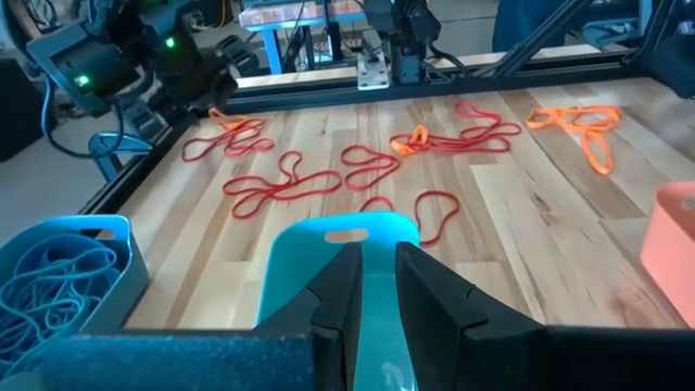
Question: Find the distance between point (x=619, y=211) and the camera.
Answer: 316 mm

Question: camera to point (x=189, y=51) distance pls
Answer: 367 mm

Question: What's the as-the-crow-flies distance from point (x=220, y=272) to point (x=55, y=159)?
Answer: 2948 mm

